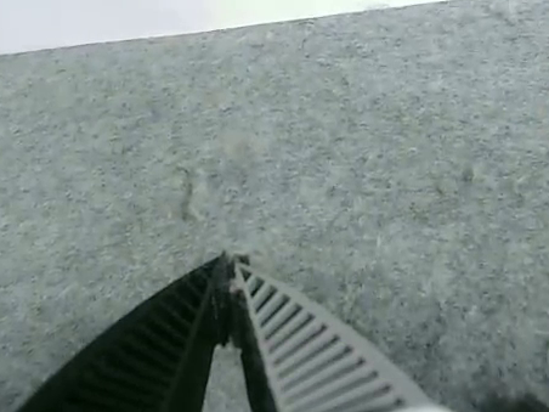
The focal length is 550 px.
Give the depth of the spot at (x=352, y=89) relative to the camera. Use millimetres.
360 millimetres
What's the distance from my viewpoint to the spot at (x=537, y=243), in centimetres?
25.0 centimetres
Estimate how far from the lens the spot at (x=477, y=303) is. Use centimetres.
23.2 centimetres
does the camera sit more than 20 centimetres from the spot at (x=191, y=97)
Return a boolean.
true
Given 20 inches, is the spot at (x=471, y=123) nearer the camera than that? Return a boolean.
true
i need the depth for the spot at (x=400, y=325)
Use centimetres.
22.9 centimetres
